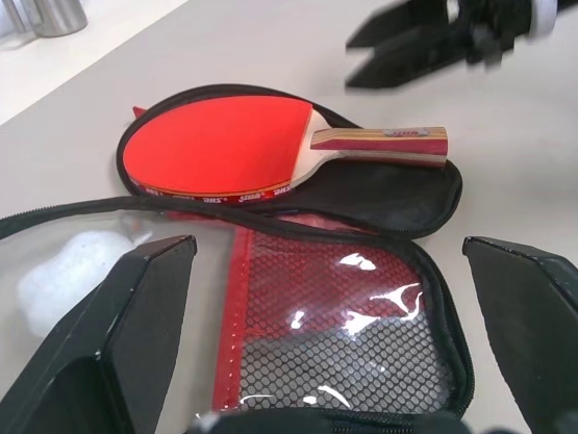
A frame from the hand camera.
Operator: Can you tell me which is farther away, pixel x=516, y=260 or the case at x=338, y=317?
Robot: The case at x=338, y=317 is further away.
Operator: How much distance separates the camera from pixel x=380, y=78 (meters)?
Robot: Pixel x=380, y=78 sits about 0.230 m away.
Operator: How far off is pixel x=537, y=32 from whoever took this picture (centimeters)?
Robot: 20.8 cm.
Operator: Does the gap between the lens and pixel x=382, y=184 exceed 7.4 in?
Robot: Yep.
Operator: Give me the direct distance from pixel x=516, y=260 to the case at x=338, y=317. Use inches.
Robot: Straight line: 5.9 in.
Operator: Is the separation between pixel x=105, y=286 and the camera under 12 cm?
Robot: Yep.
